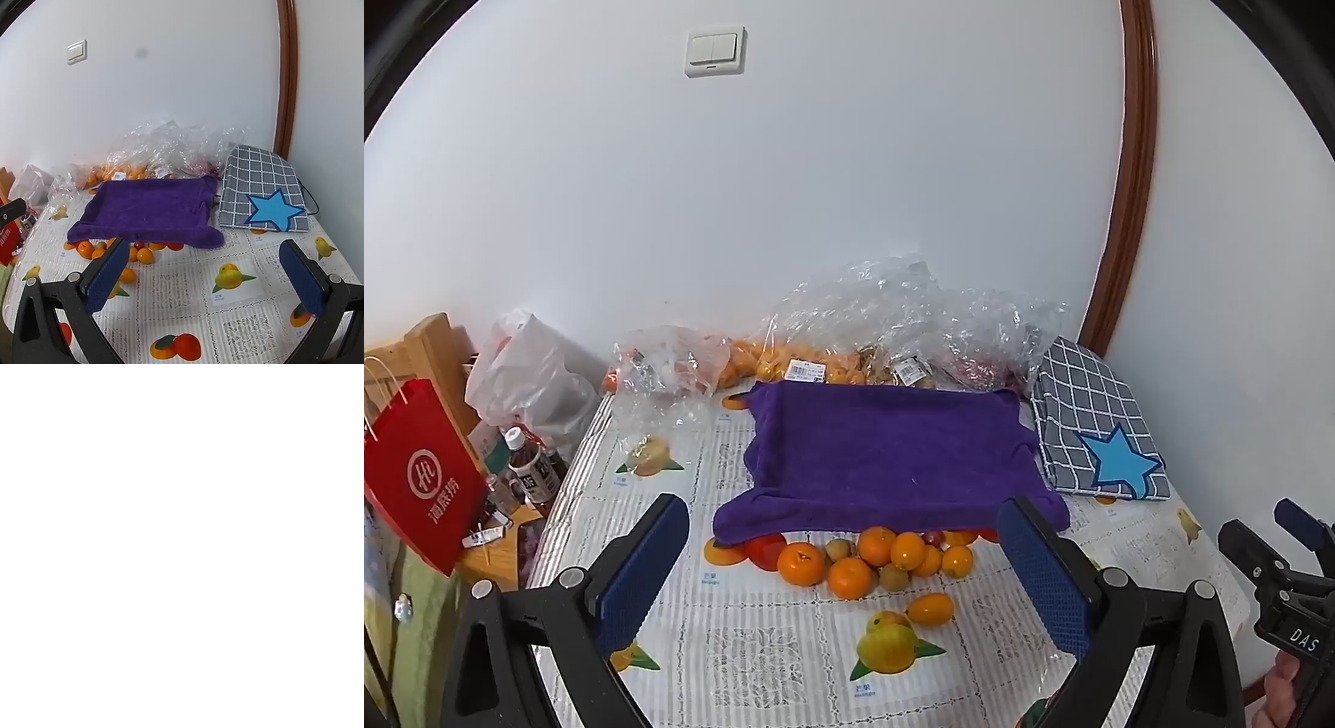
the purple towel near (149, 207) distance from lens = 48.5cm.
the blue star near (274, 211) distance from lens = 39.9cm.
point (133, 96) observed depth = 57.6cm.
